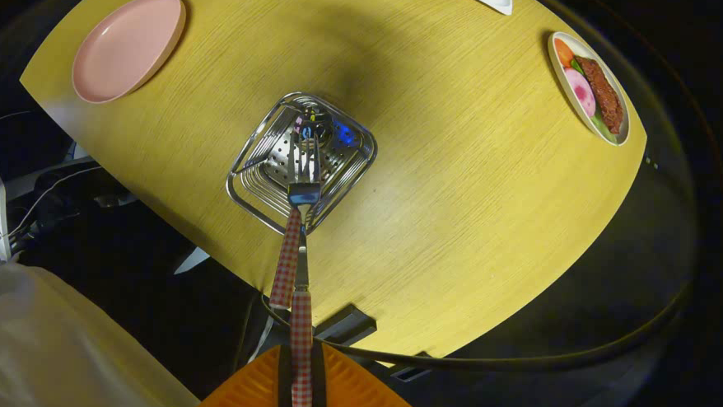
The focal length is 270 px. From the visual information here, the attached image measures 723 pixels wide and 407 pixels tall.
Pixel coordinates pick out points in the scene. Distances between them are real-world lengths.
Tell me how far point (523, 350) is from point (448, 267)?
0.680 meters

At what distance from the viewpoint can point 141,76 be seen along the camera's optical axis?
0.202 metres

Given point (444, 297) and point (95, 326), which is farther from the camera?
point (444, 297)

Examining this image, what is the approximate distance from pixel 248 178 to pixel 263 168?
0.063 feet

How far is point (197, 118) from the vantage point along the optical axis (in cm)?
23.9

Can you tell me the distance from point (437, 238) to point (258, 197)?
0.664 feet

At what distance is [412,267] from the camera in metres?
0.309

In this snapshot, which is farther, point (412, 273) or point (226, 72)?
point (412, 273)

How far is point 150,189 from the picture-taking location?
0.843 feet

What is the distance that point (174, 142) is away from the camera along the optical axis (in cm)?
24.4

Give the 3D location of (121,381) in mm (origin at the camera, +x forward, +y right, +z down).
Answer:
(105, -194, 166)

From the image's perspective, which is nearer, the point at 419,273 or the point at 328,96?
the point at 328,96

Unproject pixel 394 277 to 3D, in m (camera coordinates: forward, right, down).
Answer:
(0.312, 0.042, 0.099)

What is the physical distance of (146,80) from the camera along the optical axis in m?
0.205

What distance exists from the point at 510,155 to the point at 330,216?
0.717 feet

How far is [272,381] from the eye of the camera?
0.268 ft

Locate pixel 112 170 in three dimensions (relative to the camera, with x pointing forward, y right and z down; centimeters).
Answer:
(24.1, -31.6, -7.0)

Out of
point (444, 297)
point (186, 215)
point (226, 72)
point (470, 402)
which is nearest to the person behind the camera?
point (226, 72)

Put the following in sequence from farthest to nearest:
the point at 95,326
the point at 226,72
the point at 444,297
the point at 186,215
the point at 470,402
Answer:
the point at 470,402 → the point at 444,297 → the point at 186,215 → the point at 226,72 → the point at 95,326

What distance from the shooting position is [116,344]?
13.5cm

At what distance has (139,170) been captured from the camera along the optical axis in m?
0.248

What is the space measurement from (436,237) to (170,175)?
31.9 centimetres
